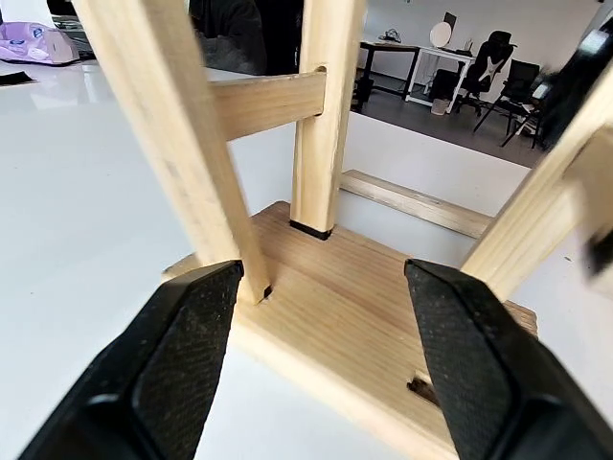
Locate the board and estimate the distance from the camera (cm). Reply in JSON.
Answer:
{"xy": [355, 315], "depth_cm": 19.3}

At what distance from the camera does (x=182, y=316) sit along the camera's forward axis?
63 millimetres

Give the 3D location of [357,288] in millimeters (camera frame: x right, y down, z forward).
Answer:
(32, 30, 214)

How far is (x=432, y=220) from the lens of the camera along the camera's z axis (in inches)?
13.38

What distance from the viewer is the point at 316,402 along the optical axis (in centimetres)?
16.8

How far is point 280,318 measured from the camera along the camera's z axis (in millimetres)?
184

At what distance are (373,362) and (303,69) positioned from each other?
0.189 meters

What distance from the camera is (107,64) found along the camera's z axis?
10.5 cm

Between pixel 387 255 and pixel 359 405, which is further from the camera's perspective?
pixel 387 255

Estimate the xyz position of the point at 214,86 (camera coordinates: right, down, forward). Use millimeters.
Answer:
(-42, -68, 122)

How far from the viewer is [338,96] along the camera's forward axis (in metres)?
0.188

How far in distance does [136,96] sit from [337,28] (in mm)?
121

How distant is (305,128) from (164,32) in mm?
126

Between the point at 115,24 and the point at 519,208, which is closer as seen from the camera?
the point at 115,24

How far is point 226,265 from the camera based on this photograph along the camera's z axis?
9.2cm

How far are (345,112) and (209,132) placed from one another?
0.374ft

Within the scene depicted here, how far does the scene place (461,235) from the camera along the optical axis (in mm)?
331

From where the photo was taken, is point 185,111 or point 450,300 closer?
point 450,300
